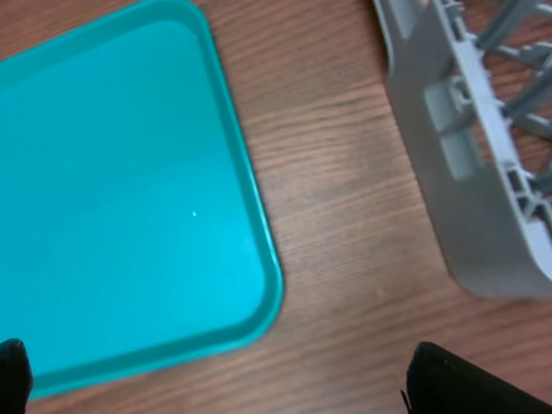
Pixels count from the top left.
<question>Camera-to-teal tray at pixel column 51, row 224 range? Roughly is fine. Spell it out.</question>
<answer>fourteen inches</answer>
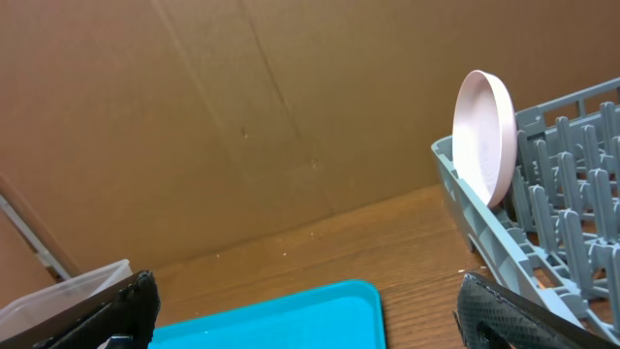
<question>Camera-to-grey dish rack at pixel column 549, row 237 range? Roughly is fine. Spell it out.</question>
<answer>thirteen inches</answer>
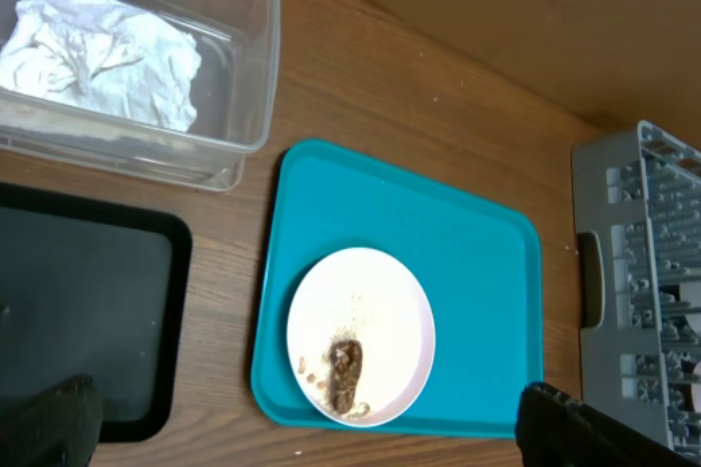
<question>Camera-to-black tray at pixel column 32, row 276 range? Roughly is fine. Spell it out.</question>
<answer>fourteen inches</answer>
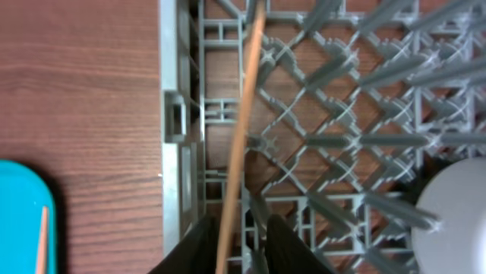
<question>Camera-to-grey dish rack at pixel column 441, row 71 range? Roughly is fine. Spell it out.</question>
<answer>eight inches</answer>
